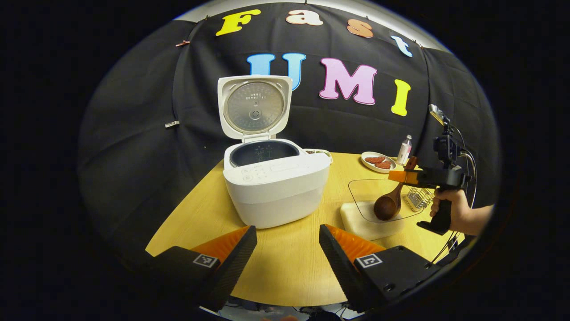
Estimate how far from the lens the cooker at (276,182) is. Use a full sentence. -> The z-distance from the camera to the cooker at (276,182) is 24.0 cm.
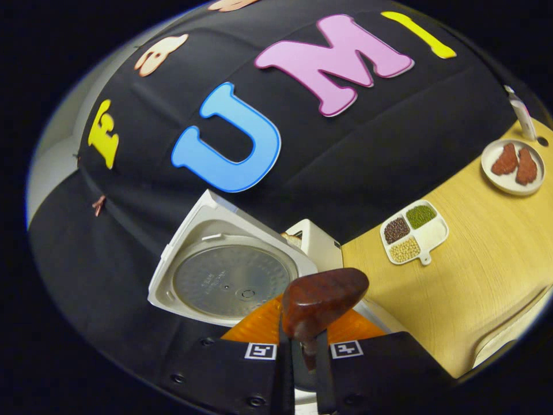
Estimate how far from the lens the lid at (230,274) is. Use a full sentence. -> The z-distance from the camera to the lid at (230,274) is 24.6 cm.
